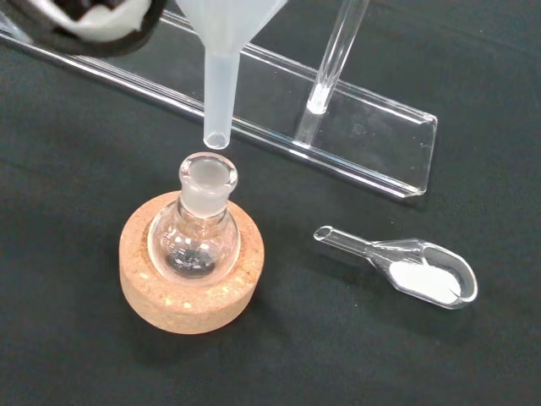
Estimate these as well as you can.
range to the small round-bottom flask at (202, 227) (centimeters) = 25.5
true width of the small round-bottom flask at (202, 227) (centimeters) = 4.3
